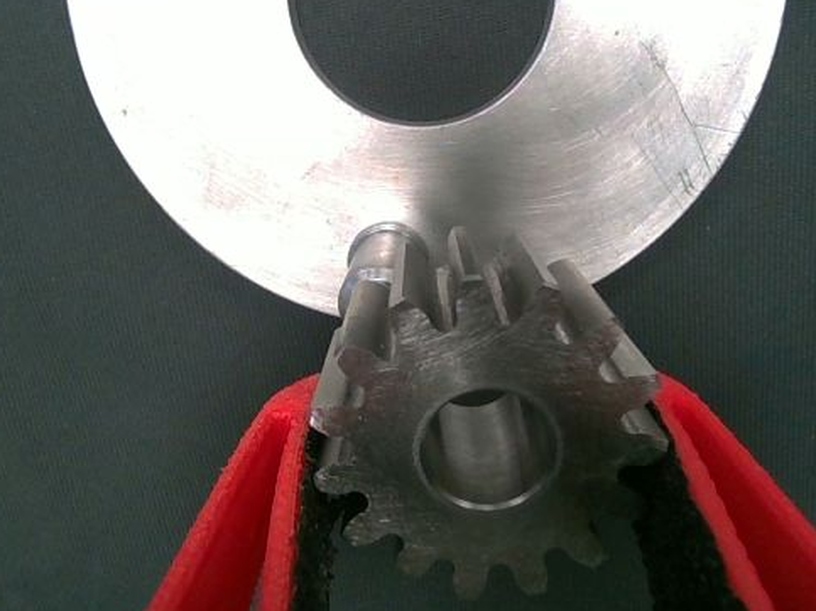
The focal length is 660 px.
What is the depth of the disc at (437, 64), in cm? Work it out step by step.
Real size ≈ 13.5 cm
Opposite edges: (83, 64), (767, 64)
Apparent size = 767 − 83 = 684 px
Distance = focal length × real size ÷ apparent size = 660 × 13.5 ÷ 684 = 13.0 cm
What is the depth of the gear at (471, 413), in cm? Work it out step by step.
Real size ≈ 3.9 cm
Opposite edges: (323, 376), (652, 459)
Apparent size = √((652 − 323)² + (459 − 376)²) = 339 px
Distance = focal length × real size ÷ apparent size = 660 × 3.9 ÷ 339 = 7.6 cm
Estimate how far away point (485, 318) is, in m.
0.071
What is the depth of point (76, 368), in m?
0.153
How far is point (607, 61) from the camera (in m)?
0.127
